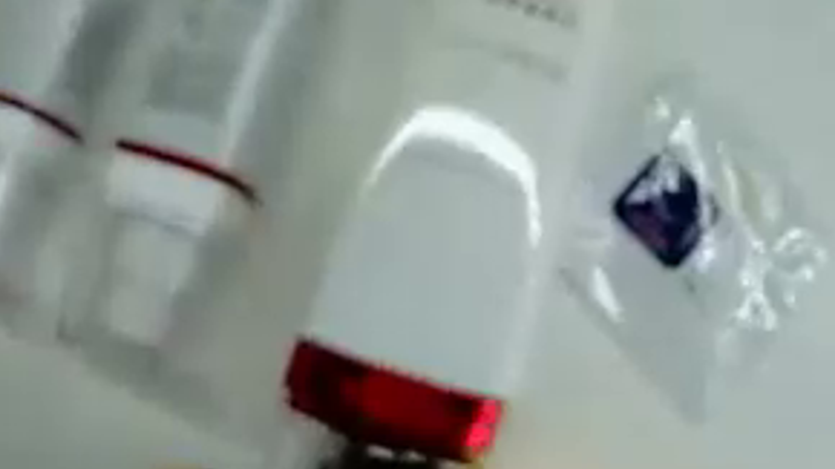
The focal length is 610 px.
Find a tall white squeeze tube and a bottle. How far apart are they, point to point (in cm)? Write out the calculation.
Tall white squeeze tube: pixel (200, 151), depth ≈ 13.0 cm
Bottle: pixel (21, 116), depth ≈ 13.5 cm
Difference in the image plane ≈ 5.0 cm
Depth difference = 13.5 - 13.0 = 0.5 cm
Total distance = √(difference in the image plane² + depth difference²) = √(5.0² + 0.5²) = 5.0 cm
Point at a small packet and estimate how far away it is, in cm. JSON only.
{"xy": [692, 251], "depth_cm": 14.7}
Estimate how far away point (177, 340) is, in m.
0.15
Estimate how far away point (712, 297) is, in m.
0.14
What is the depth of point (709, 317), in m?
0.14
